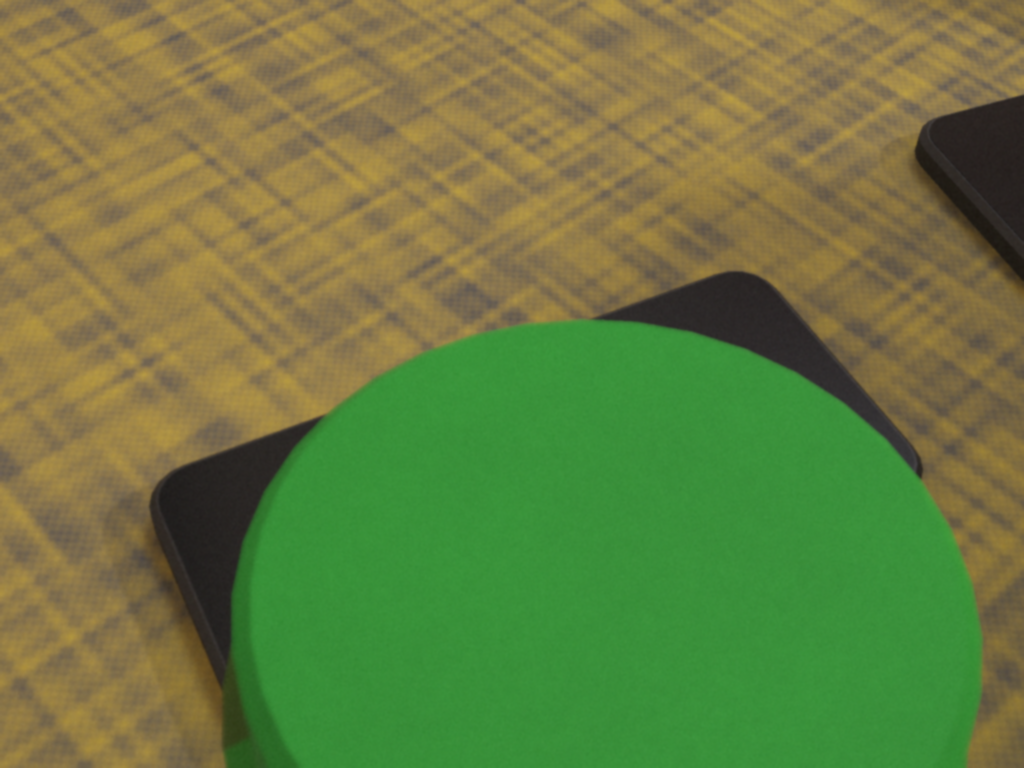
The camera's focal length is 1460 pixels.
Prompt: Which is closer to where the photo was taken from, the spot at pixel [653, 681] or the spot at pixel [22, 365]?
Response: The spot at pixel [653, 681].

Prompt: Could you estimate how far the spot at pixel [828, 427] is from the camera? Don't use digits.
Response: Six inches.

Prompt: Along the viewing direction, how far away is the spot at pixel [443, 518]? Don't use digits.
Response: Six inches.

